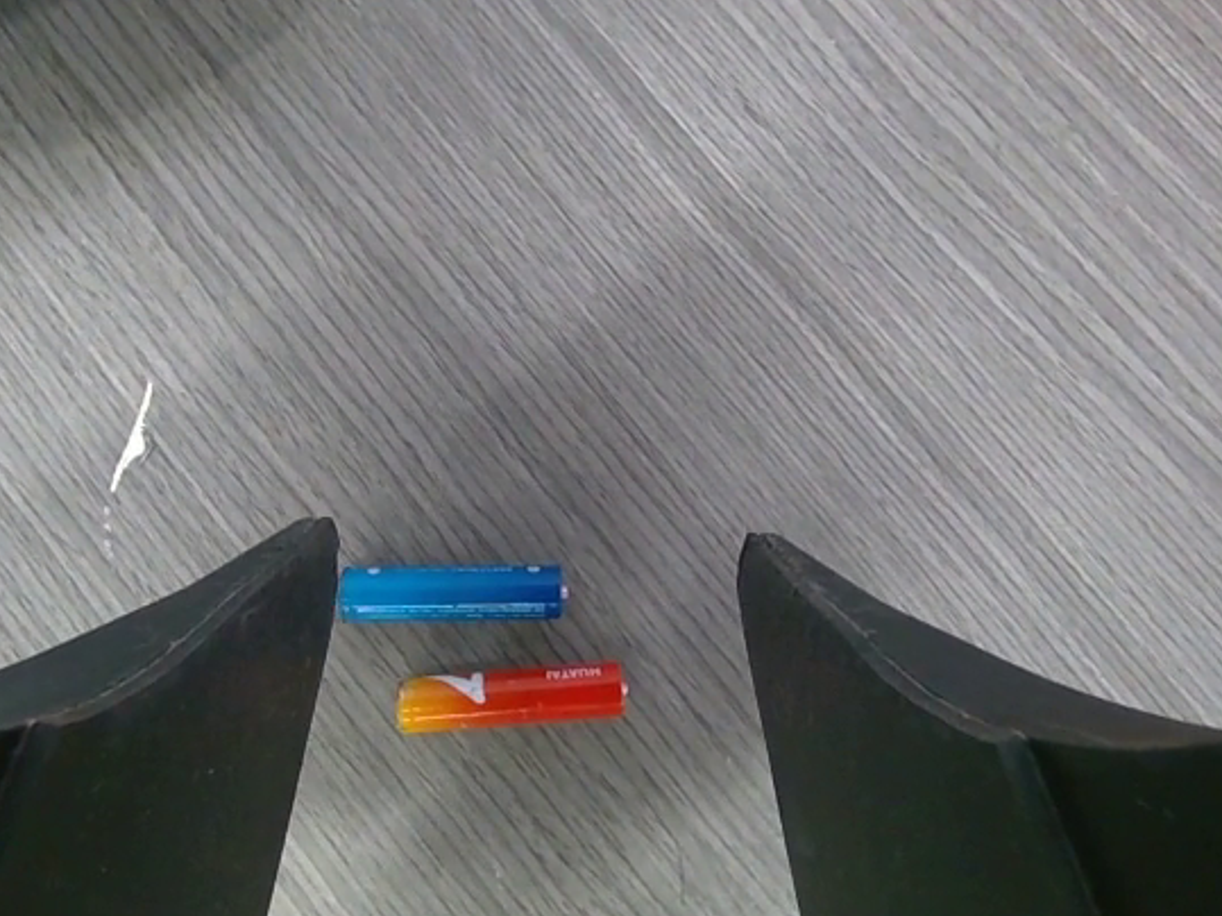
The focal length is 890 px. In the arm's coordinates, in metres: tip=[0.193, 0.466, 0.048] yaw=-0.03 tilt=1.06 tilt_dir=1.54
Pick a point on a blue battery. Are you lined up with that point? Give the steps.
Blue battery: at (375, 595)
Spot straight below the gripper: (537, 555)
Gap right in the image ≈ -0.031 m
Gap up in the image ≈ -0.008 m
Image right, in the arm's axes = (cos(yaw), sin(yaw)) = (cos(-0.03), sin(-0.03)) = (1.000, -0.030)
Image up, in the arm's axes = (-sin(yaw), cos(yaw)) = (0.030, 1.000)
Move = gap right × image right + gap up × image up = -0.031 × (1.000, -0.030) + (-0.008) × (0.030, 1.000) = (-0.031, -0.007) m
New position = tip + move = (0.193, 0.466) + (-0.031, -0.007) = (0.162, 0.459) m
Length of the move = √((-0.031)² + (-0.007)²) = 0.032 m
Lined up (within 0.02 m)? 0.032 ≥ 0.02, so no
